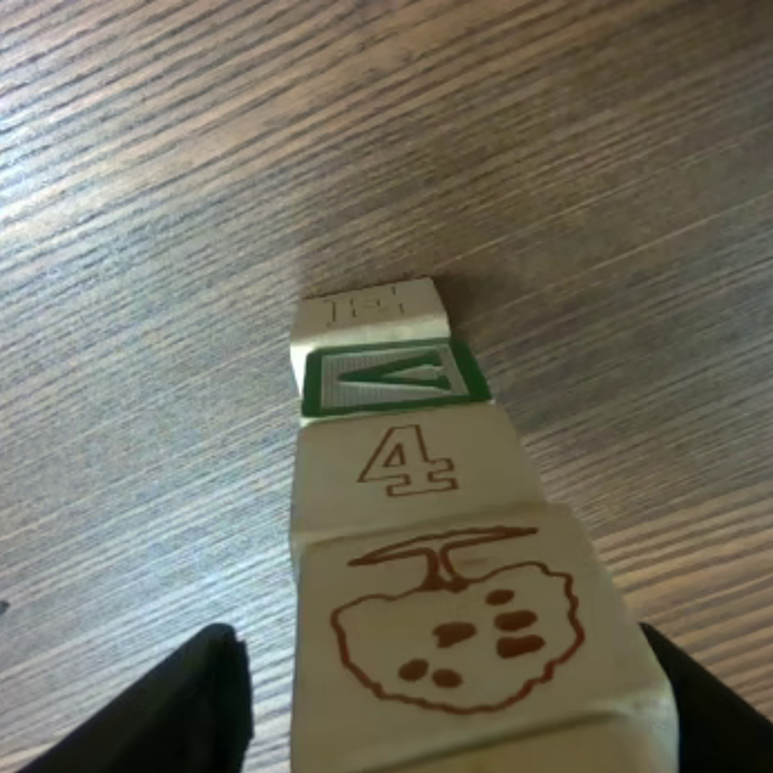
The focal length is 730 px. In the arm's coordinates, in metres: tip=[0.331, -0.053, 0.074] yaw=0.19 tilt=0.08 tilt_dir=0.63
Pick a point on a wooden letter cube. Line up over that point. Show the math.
Wooden letter cube: pixel (470, 635)
Going straight down, the gripper lands at: (404, 396)
Gap right in the picture ≈ 0.003 m
Gap up in the picture ≈ 0.019 m (measured parallel to the ground, though from here the point appears below the landing spot)
Picture right, in the arm's axes = (cos(yaw), sin(yaw)) = (cos(0.19), sin(0.19)) = (0.982, 0.189)
Picture up, in the arm's axes = (-sin(yaw), cos(yaw)) = (-0.189, 0.982)
Move = gap right × picture right + gap up × picture up = 0.003 × (0.982, 0.189) + 0.019 × (-0.189, 0.982) = (-0.001, 0.019) m
Target = tip + move = (0.331, -0.053) + (-0.001, 0.019) = (0.330, -0.034) m
Length of the move = √((-0.001)² + 0.019²) = 0.019 m
Already lined up (within 0.02 m)? 0.019 < 0.02, so yes
